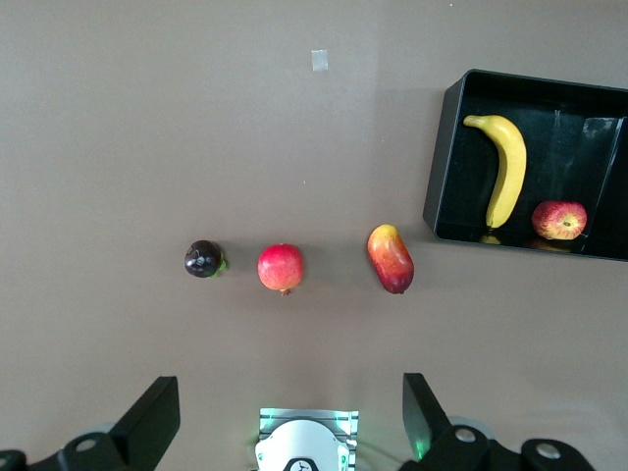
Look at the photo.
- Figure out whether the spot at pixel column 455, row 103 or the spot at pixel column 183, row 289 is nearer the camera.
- The spot at pixel column 455, row 103.
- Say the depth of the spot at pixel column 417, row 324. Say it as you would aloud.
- Seven hundred seven millimetres.
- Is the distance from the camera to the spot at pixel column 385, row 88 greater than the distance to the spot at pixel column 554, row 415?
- No.
